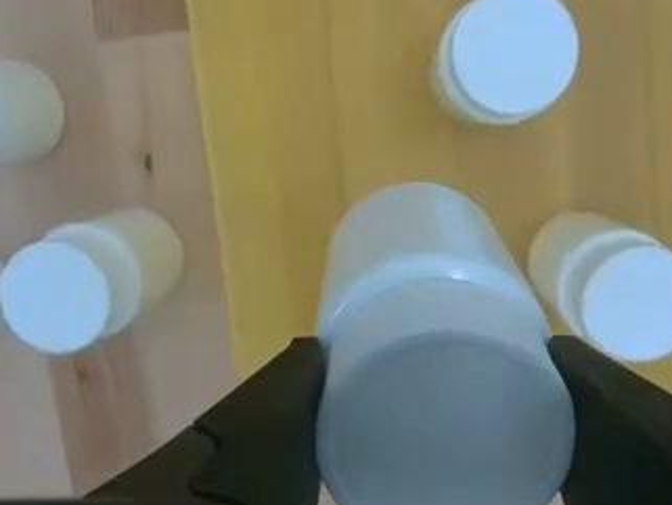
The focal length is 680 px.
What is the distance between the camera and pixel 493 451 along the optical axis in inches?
3.53

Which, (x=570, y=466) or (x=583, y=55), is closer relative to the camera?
(x=570, y=466)

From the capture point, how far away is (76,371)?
29.3 centimetres

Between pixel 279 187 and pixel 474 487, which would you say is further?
pixel 279 187

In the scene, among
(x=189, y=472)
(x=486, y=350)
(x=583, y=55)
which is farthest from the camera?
(x=583, y=55)

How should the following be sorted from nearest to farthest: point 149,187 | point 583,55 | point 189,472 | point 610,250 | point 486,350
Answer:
point 189,472 < point 486,350 < point 610,250 < point 583,55 < point 149,187

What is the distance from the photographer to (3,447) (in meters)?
0.302

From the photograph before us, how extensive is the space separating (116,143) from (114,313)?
8.6 centimetres

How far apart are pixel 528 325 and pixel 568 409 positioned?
1.3 centimetres

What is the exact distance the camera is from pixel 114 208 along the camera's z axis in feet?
0.919

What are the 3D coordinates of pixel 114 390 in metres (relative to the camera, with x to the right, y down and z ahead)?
(-0.093, 0.058, 0.293)

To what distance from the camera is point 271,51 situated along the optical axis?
10.39 inches

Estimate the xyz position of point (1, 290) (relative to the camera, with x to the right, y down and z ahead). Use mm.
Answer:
(-103, 12, 215)

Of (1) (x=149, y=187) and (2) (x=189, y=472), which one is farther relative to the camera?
(1) (x=149, y=187)

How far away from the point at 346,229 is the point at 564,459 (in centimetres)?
6.9

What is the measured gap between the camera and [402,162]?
266 mm

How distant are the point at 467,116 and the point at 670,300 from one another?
86 mm

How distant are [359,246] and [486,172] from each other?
15.1cm

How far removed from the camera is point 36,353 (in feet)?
0.961

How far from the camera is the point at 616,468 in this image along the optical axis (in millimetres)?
77

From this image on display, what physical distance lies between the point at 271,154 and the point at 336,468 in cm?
19.4

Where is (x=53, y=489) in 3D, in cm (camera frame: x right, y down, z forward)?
(-12.3, 10.3, 30.3)

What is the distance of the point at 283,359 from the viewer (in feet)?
0.316
